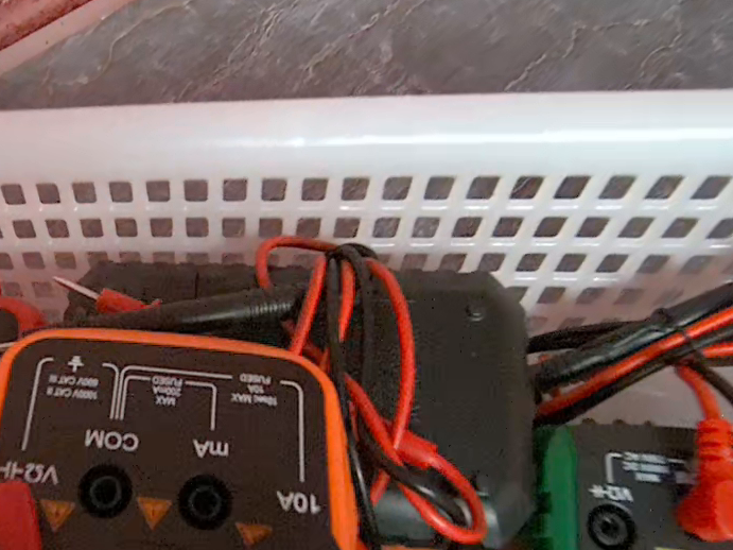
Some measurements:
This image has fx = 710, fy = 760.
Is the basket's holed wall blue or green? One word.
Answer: White.
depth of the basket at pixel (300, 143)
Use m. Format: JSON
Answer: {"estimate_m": 0.190}
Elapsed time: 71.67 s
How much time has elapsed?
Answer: The elapsed time is 71.67 s.
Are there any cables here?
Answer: Yes, there are red and black cables.
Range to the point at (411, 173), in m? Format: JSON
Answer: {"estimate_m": 0.202}
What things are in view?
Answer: A plastic basket holding multimeters, test leads with probes, and a black case-like object, with a grey veined surface behind it.
